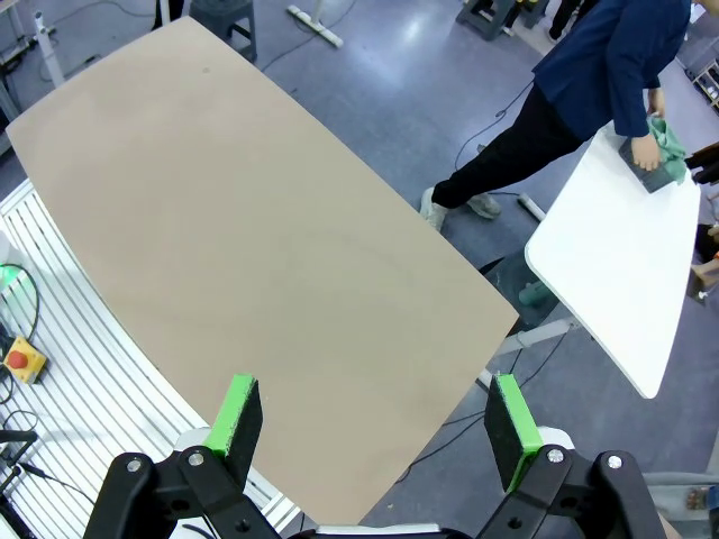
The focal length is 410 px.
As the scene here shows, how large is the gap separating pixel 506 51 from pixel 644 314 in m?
2.623

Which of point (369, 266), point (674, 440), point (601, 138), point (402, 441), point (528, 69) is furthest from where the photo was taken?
point (528, 69)

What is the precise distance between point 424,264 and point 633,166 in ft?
3.240

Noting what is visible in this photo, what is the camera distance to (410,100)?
2.227 meters

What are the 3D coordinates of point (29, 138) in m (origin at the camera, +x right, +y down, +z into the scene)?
(-0.784, -0.332, 0.690)

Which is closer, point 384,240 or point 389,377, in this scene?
point 389,377

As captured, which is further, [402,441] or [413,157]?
[413,157]

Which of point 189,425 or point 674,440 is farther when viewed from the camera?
point 674,440

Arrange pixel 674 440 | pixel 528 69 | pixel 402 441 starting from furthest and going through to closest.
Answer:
pixel 528 69 > pixel 674 440 > pixel 402 441

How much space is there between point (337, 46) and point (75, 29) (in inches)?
72.28

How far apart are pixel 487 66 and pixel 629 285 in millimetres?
2210

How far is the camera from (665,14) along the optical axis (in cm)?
69.4

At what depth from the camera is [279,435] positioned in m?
0.656

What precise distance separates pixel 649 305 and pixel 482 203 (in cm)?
113.8

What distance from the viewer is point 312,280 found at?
765mm

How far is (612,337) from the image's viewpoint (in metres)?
0.927

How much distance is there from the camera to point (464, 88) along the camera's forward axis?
2.407m

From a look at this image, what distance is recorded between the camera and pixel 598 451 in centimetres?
179.3

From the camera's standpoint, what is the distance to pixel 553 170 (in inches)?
93.14

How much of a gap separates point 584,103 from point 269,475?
1.294 meters

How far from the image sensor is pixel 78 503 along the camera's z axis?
61.3cm

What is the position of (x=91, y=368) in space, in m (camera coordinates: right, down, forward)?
(-0.572, 0.192, 0.718)

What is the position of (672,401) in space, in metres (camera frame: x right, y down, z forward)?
(2.067, 0.815, 2.048)
